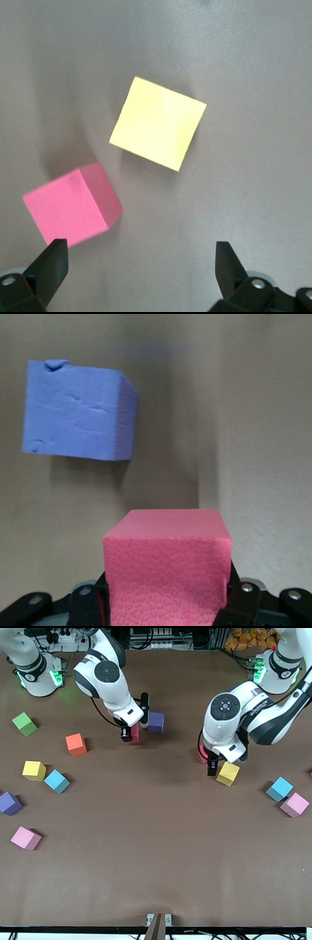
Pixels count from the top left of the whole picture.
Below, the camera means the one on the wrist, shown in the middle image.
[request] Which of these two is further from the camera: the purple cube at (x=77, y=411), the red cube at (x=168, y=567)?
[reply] The purple cube.
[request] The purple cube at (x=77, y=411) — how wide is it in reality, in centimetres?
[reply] About 7.6 centimetres.
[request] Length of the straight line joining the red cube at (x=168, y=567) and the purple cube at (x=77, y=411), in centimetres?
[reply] About 11.5 centimetres.
